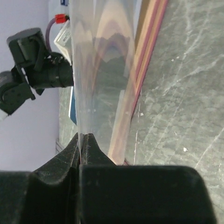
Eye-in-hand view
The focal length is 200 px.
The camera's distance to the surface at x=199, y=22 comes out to 299 millimetres.
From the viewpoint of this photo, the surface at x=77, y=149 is 105 millimetres away.
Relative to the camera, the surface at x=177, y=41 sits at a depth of 331 millimetres.
